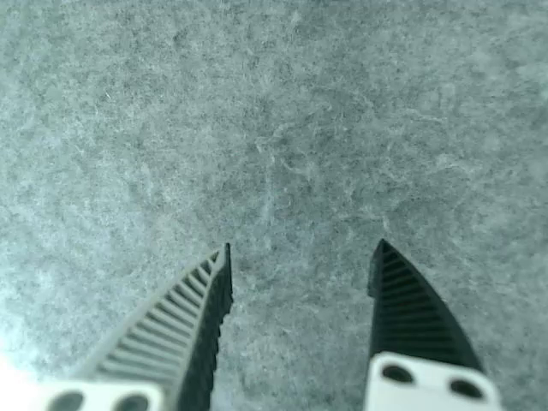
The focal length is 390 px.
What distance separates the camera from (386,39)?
17.8cm

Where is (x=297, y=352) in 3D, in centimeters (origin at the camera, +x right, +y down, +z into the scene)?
(1.1, 6.2, 16.6)

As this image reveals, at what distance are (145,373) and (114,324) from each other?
102 mm

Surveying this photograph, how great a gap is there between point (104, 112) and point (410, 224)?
0.147 metres

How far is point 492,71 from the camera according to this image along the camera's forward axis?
176mm

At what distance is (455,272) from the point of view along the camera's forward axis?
0.168 m

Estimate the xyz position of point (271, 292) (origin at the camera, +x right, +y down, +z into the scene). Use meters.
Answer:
(-0.001, 0.037, 0.168)

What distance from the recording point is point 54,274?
0.172m

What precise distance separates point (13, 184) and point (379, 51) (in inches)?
6.99

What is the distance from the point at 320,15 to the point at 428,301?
0.140 metres

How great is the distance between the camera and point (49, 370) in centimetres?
16.8

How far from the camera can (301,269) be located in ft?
0.553

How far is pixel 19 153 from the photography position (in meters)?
0.178

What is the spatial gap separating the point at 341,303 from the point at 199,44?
13.4 centimetres

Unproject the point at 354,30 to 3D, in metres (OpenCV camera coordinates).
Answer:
(0.038, -0.081, 0.179)

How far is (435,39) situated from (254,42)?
83 millimetres

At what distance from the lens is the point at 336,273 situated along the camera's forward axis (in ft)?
0.552

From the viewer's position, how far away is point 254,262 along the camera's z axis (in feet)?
0.556
